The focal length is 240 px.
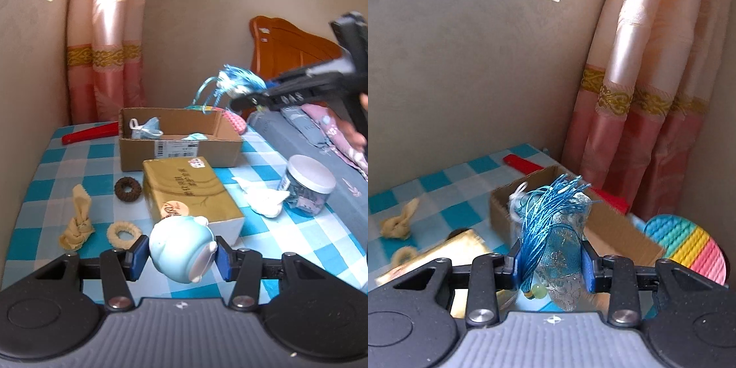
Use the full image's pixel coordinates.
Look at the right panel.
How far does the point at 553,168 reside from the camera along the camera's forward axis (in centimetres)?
40.7

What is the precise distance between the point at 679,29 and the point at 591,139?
33.9cm

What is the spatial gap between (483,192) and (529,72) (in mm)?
272

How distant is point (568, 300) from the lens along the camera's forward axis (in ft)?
0.392

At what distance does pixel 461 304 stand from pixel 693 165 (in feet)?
3.397

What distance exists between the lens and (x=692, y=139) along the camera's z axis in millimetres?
847

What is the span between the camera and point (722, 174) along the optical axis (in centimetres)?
84.7

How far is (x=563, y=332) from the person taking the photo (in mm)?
48

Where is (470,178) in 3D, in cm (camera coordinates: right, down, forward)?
(-15.7, -1.0, 45.3)

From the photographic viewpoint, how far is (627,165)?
61.4 cm

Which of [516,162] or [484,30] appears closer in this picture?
[484,30]

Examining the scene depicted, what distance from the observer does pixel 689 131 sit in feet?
2.619

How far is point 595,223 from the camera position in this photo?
379 millimetres

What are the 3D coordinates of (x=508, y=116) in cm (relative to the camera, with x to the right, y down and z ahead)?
(-9.5, -14.9, 51.7)

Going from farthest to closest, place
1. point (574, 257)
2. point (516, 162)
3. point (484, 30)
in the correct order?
1. point (516, 162)
2. point (484, 30)
3. point (574, 257)

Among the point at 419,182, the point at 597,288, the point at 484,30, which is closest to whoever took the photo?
the point at 597,288

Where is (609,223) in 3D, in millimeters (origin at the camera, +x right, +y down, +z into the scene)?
(87, 59, 359)

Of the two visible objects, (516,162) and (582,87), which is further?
(582,87)

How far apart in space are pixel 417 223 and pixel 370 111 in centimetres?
19.6

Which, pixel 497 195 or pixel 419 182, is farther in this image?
pixel 419 182

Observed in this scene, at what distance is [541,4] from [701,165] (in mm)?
885

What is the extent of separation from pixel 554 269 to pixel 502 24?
42.8 centimetres

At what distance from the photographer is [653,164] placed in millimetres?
700
